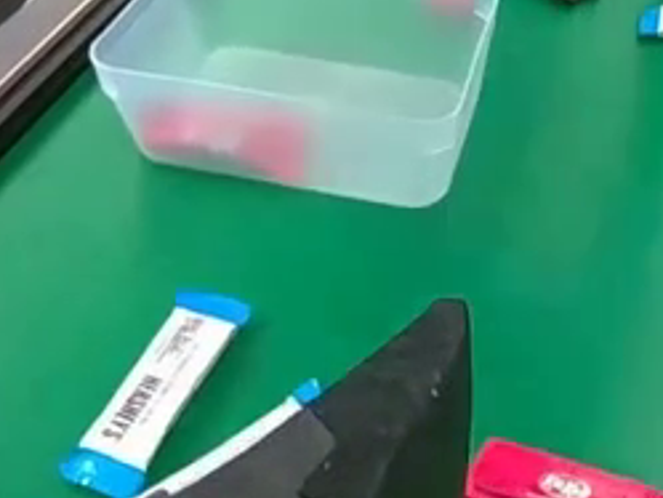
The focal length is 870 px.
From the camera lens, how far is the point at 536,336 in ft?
1.233

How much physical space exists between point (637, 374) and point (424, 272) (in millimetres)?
108

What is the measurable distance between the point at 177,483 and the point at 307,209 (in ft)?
0.496

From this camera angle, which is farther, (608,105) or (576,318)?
(608,105)

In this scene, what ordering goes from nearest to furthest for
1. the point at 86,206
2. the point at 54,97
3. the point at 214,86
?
1. the point at 214,86
2. the point at 86,206
3. the point at 54,97

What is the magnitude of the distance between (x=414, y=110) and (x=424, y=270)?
0.372 feet

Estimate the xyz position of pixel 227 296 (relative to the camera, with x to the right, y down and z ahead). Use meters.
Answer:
(-0.044, 0.021, 0.405)

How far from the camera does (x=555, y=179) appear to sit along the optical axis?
43.9 cm

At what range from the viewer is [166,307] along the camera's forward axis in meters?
0.406

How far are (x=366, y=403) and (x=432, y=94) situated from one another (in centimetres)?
42.5

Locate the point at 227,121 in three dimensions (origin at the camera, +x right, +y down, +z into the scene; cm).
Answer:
(-4.8, -6.2, 42.6)

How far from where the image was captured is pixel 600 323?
0.378 metres

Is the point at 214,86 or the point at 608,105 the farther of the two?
the point at 608,105

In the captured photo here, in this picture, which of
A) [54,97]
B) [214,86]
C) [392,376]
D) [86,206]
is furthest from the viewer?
[54,97]

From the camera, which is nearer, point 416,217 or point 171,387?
point 171,387

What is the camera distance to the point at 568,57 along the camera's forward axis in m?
0.508

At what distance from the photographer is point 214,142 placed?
44.1 cm

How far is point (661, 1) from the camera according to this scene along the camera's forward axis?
0.541 meters

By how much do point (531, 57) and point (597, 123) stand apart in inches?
2.77

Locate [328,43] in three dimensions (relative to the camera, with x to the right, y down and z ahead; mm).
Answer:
(0, -120, 508)

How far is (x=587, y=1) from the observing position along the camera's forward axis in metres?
0.546

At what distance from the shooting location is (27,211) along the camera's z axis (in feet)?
1.478

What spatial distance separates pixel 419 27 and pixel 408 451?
43.8 centimetres
